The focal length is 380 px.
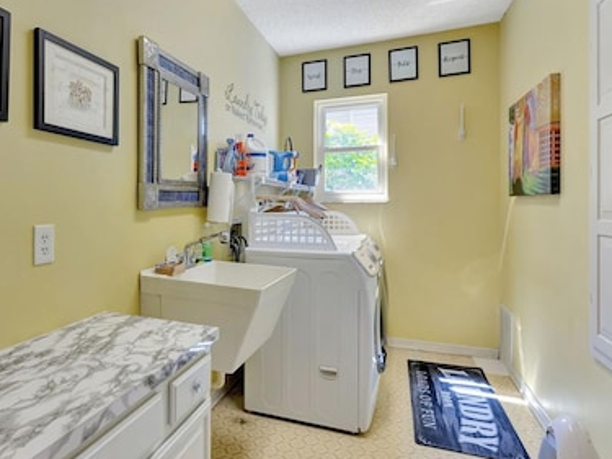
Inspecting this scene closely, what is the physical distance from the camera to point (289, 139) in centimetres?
370

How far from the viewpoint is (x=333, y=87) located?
3.64m

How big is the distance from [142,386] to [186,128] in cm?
141

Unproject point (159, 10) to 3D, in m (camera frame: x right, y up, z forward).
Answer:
(-0.71, 1.06, 1.67)

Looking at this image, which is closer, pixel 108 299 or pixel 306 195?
pixel 108 299

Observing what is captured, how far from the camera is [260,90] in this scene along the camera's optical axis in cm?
314

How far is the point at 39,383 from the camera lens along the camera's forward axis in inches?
32.2

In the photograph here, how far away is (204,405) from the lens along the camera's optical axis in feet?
4.16

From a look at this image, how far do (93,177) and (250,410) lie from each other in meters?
1.76

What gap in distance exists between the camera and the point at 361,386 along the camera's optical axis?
7.38 ft

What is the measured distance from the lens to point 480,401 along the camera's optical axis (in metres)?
2.79

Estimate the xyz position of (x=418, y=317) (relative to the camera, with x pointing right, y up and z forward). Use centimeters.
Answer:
(90, -75, 365)

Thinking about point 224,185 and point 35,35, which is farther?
point 224,185

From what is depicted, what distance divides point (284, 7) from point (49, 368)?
2755 millimetres

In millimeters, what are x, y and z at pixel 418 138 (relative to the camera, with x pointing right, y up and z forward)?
(910, 811, 3560)

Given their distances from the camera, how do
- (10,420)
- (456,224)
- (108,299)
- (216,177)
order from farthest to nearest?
(456,224) > (216,177) > (108,299) > (10,420)

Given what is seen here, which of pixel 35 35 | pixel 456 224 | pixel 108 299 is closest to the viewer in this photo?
pixel 35 35

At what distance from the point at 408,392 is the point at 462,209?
5.10ft

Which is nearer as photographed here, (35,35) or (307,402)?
(35,35)

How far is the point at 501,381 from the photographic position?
313 centimetres

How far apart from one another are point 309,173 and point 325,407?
6.00 feet

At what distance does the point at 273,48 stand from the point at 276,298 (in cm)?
264

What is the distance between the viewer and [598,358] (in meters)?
1.88
